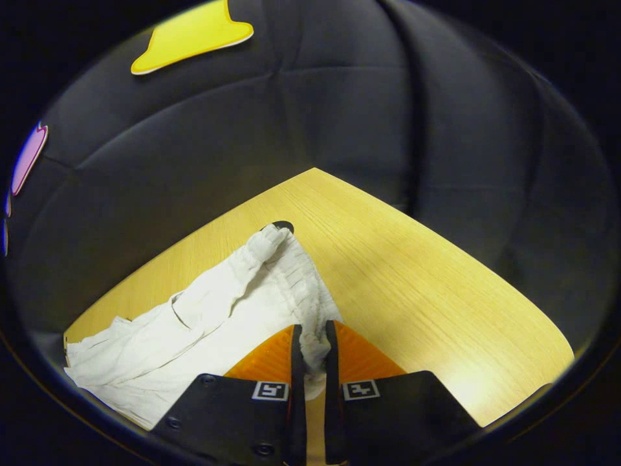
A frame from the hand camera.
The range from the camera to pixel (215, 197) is 290 mm.
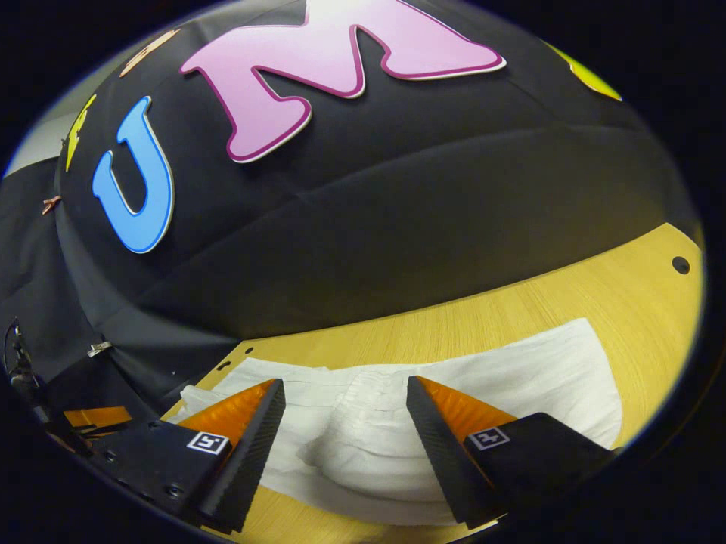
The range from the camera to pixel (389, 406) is 214 mm.
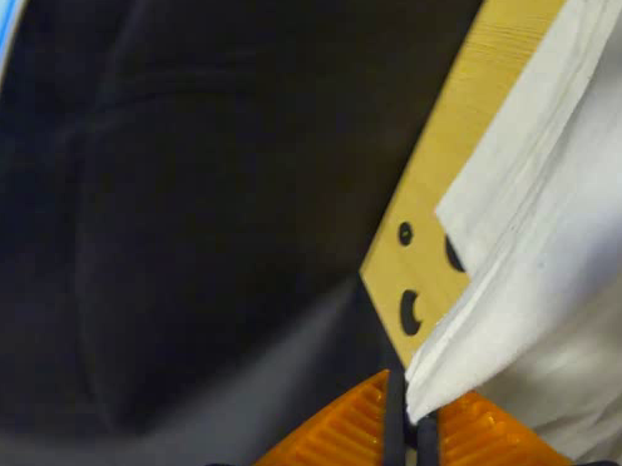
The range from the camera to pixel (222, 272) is 381 mm.
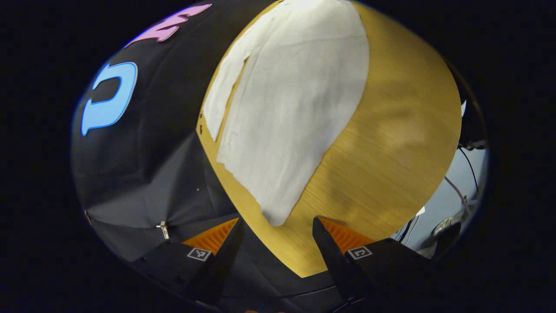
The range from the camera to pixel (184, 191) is 567 mm.
